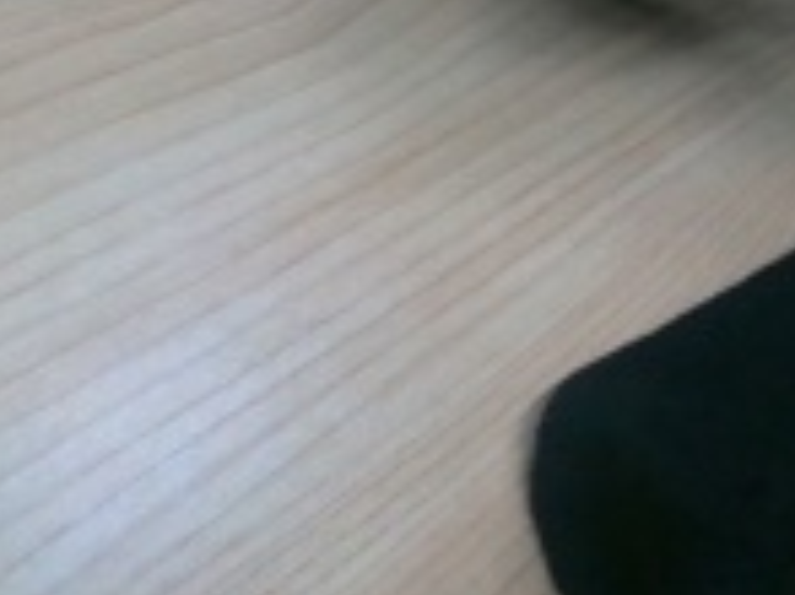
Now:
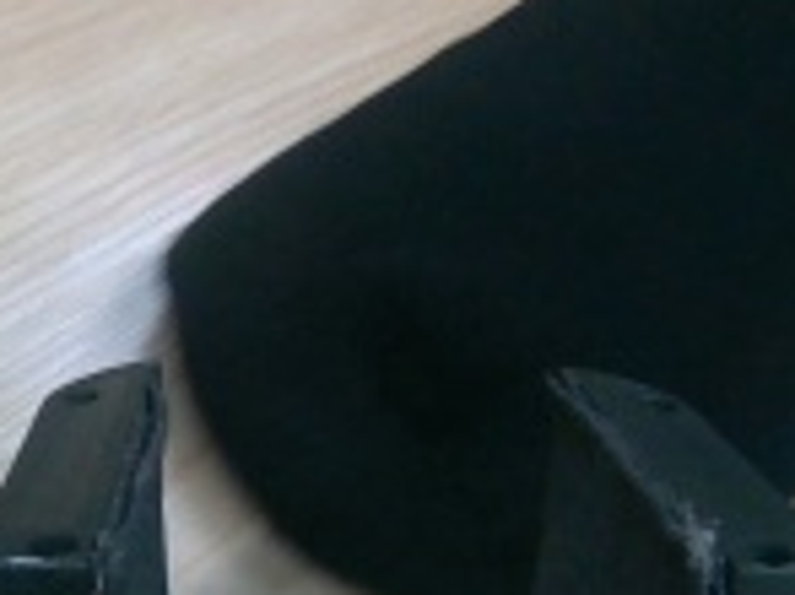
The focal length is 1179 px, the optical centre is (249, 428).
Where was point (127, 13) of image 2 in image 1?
out of view
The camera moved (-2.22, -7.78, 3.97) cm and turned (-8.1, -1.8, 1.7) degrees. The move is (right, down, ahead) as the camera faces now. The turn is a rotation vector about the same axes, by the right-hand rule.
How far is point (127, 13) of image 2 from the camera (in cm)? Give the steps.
Match in image 1: out of view, so can't triangulate
Depth by eye ≈ 16.5 cm
